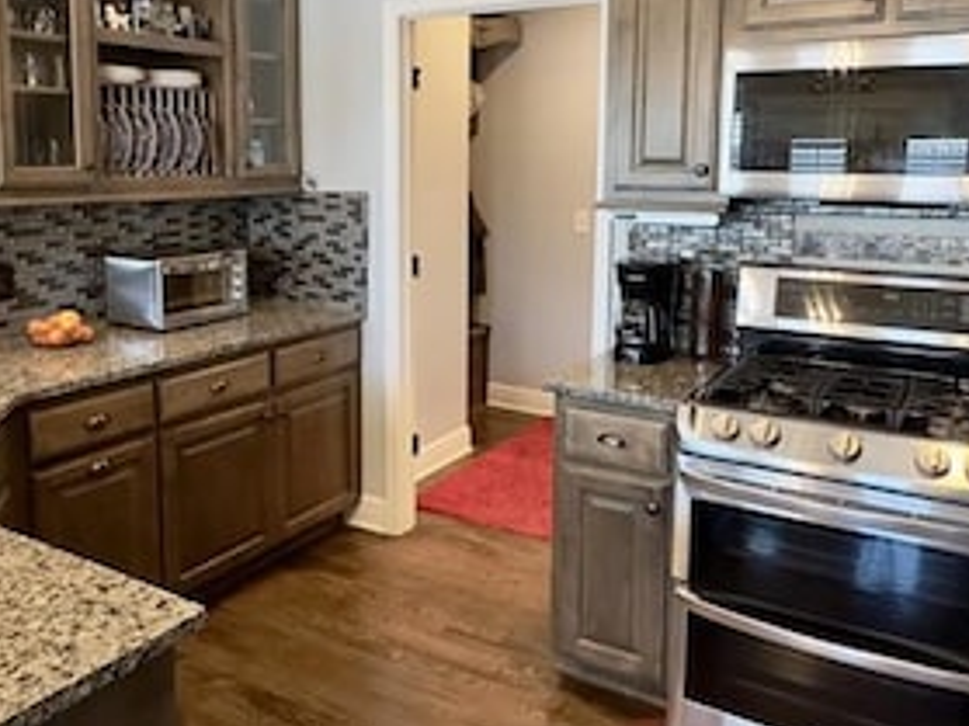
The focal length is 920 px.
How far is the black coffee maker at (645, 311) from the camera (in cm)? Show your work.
Edges: (648, 259), (648, 364)
True size ≈ 32.0 cm
Size in the image = 364 - 259 = 105 px
Depth = focal length * true size / size in the image = 920 * 32.0 / 105 = 280.4 cm
